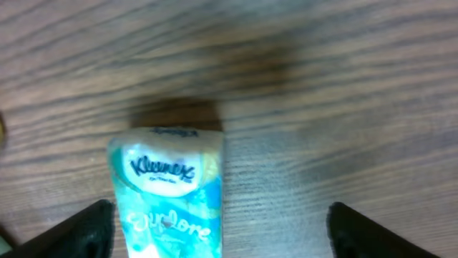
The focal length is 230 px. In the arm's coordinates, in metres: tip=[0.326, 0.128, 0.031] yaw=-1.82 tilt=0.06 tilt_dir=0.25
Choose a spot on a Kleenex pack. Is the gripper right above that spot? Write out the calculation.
Kleenex pack: pixel (167, 201)
Spot straight below the gripper: (228, 164)
Offset right in the image ~ -0.028 m
Offset up in the image ~ -0.004 m
Image right, in the arm's axes = (cos(yaw), sin(yaw)) = (cos(-1.82), sin(-1.82)) = (-0.247, -0.969)
Image up, in the arm's axes = (-sin(yaw), cos(yaw)) = (0.969, -0.247)
Move = offset right * image right + offset up * image up = -0.028 * (-0.247, -0.969) + (-0.004) * (0.969, -0.247) = (0.003, 0.028) m
Goal = tip + move = (0.326, 0.128) + (0.003, 0.028) = (0.329, 0.156) m
Length of the move = sqrt(0.003**2 + 0.028**2) = 0.028 m
Lined up (within 0.02 m)? 0.028 >= 0.02, so no
